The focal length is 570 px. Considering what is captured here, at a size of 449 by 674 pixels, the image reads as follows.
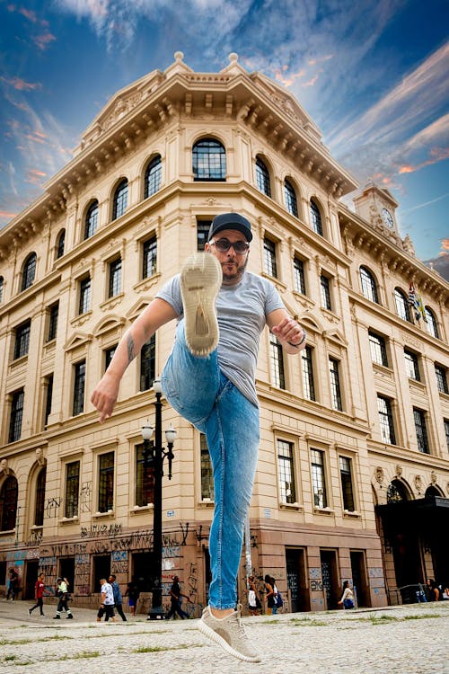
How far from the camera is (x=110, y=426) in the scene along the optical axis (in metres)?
22.8

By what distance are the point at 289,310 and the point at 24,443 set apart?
14.4 meters

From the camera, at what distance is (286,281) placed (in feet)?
80.0

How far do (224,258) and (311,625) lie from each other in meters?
7.00

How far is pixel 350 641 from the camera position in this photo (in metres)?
5.55

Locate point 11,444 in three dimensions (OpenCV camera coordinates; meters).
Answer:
(-10.63, 5.35, 28.45)

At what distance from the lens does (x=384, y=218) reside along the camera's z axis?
120 feet

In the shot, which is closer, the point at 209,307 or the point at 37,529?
the point at 209,307

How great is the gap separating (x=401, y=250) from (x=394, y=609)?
2401cm

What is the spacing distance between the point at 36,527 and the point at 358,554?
45.4 ft

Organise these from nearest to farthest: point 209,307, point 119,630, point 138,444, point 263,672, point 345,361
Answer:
point 209,307 → point 263,672 → point 119,630 → point 138,444 → point 345,361

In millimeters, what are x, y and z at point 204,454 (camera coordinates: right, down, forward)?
(-700, 4059, 19781)

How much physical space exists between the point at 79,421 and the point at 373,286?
59.9ft

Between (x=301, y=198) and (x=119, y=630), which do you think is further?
(x=301, y=198)

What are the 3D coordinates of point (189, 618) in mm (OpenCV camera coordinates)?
(-1056, 8380, 17000)

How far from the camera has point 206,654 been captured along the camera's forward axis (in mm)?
4707

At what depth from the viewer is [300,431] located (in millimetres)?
22500

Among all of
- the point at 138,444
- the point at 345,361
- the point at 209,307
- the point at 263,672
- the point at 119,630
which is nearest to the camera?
the point at 209,307

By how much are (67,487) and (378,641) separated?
20850mm

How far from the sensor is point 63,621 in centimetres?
1582

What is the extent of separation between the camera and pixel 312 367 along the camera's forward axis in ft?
81.5

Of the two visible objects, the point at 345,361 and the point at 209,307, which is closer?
the point at 209,307

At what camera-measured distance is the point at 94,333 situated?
2466 cm
